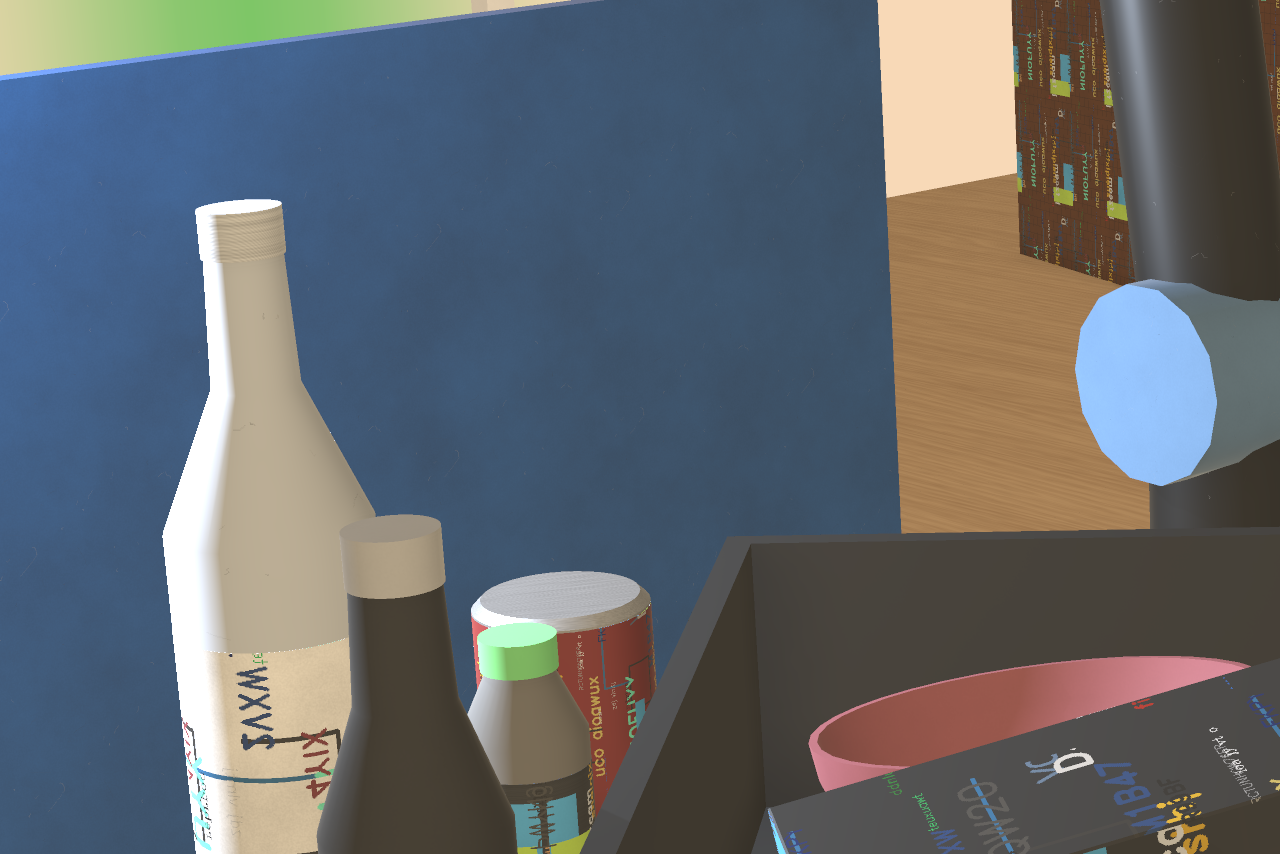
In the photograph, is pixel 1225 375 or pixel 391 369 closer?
pixel 1225 375

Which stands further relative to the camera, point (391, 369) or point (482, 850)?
point (391, 369)

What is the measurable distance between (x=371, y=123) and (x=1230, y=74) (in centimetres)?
47.1

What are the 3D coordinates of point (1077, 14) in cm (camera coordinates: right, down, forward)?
(86.1, -81.1, 579.1)

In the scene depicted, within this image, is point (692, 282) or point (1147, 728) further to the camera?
point (692, 282)

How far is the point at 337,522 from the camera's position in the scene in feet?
3.376

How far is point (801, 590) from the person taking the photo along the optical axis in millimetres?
1229

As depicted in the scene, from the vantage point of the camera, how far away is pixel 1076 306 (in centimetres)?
561.2

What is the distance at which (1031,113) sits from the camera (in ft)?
19.788

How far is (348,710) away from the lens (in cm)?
104.0

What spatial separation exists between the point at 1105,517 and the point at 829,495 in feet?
8.319

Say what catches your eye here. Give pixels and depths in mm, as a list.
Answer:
- bottle (258, 560): 1017 mm

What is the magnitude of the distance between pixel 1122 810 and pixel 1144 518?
336.1 centimetres

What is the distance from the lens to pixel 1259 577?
1196 millimetres

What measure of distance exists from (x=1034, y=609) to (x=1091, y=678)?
0.127m

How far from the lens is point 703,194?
162.7 cm

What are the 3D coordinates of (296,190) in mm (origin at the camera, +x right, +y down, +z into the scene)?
(-172, -119, 1477)

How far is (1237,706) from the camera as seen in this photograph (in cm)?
89.3
